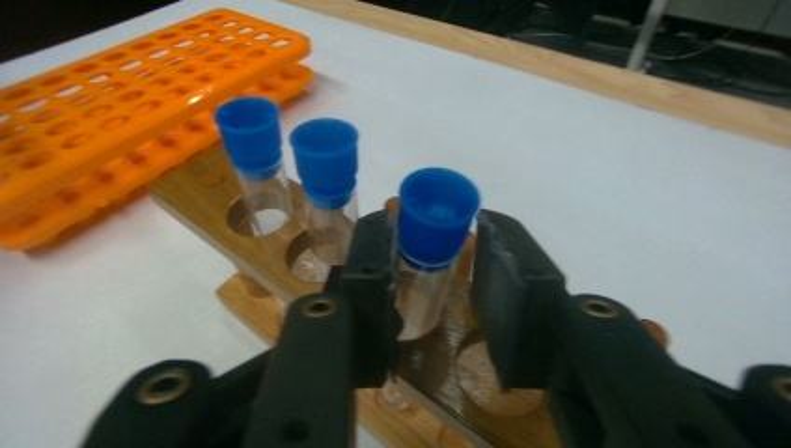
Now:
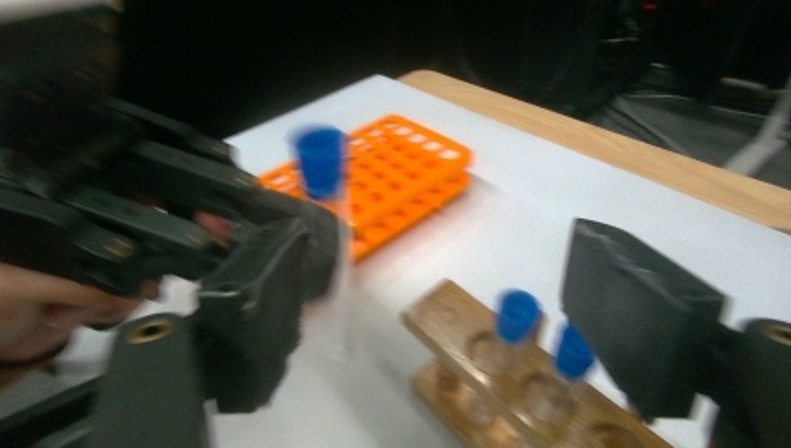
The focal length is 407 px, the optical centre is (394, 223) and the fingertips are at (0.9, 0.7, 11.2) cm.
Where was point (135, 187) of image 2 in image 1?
out of view
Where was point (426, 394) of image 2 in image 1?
[233, 303]
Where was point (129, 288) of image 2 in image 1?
out of view
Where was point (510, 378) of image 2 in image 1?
[278, 238]
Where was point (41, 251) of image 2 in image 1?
out of view
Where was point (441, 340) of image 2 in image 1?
[199, 209]
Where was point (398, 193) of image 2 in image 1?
[207, 85]
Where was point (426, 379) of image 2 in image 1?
[234, 288]
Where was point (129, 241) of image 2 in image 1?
out of view
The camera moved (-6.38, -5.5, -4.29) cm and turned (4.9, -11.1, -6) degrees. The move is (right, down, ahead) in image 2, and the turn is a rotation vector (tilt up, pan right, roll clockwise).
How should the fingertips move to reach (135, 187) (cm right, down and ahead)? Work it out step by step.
Match in image 1: out of view, so can't triangulate
Estimated depth ≈ 16.4 cm
Right of the camera ≈ -10.6 cm
Down from the camera ≈ -1.5 cm
Offset = (right, down, depth) − fingertips = (-10.6, -1.5, 16.4) − (0.9, 0.7, 11.2) = (-11.5, -2.2, 5.2) cm
Would closing now pinch that exact spot? no
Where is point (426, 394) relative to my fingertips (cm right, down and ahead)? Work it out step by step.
Match in image 1: (233, 303)
Lens distortion: small
Without the rotation = (233, 303) rotated by (-4.9, 11.1, 6) degrees = (308, 321)
Parallax in x = 308 − 426 = -118 px
Pixels from centre = 308 − 394 = -86 px
Depth = (focal length × move right − pixels from centre × move ahead) / parallax = (407 × (-6.38) − (-86) × (-4.29)) / (-118) = (-2596.66 − 368.94) / (-118) = -2965.6 / (-118) = 25.1 cm
Right of the camera = (x − centre x) × depth / focal length = (426 − 394) × 25.1 / 407 = 2.0 cm
Down from the camera = (y − centre y) × depth / focal length = (394 − 223) × 25.1 / 407 = 10.5 cm
Offset = (right, down, depth) − fingertips = (2.0, 10.5, 25.1) − (0.9, 0.7, 11.2) = (1.1, 9.8, 13.9) cm
Would closing now pinch that exact spot? no
